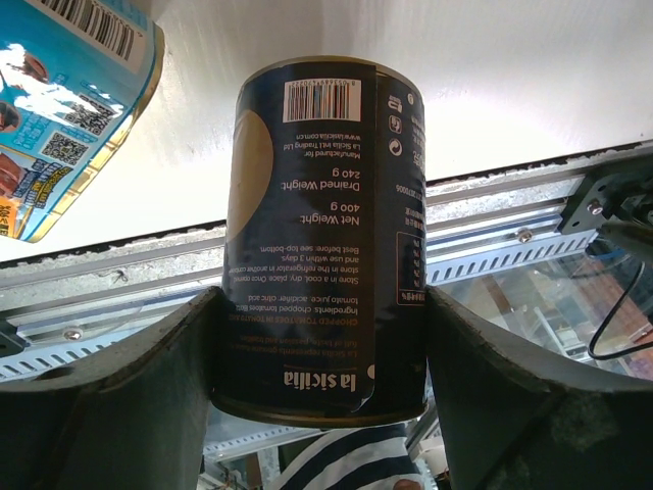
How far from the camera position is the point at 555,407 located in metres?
0.06

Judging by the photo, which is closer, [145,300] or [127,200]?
[127,200]

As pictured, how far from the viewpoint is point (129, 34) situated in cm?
11.6

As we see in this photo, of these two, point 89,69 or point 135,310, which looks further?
point 135,310

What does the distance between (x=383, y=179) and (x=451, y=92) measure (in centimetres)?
11.6

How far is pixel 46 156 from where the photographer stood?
0.12 meters

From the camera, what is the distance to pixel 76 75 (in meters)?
0.11

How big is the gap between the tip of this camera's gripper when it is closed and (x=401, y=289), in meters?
0.04

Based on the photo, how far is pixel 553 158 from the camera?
0.27 metres

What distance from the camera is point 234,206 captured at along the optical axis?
127 millimetres

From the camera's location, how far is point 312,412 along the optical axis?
101mm

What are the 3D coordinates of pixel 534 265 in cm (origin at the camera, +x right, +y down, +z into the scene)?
(21.1, 2.1, 40.8)

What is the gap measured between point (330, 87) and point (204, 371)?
0.302ft

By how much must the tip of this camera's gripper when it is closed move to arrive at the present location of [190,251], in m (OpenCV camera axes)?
(-0.085, -0.015, 0.099)

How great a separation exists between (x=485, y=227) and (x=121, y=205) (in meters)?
0.25

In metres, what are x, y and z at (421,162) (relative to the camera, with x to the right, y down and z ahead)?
(0.031, -0.028, 0.134)

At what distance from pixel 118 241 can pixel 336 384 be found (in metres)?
0.18

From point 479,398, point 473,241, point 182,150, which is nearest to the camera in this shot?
point 479,398

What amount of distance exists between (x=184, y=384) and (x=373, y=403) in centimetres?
4.9

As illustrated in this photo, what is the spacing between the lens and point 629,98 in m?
0.24

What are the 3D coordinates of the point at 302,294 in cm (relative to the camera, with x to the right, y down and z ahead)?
(-0.7, 1.3, 10.7)

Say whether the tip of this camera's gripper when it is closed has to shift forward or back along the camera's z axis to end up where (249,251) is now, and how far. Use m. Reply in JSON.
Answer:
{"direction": "back", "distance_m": 0.032}

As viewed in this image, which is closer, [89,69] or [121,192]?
[89,69]

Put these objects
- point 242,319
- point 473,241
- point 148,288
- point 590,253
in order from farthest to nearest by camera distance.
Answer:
point 590,253 → point 473,241 → point 148,288 → point 242,319

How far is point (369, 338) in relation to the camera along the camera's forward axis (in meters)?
0.11

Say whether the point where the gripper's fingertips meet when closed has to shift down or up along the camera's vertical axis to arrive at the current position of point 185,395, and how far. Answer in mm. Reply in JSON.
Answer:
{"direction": "down", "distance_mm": 20}

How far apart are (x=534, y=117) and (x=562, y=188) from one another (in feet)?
0.29
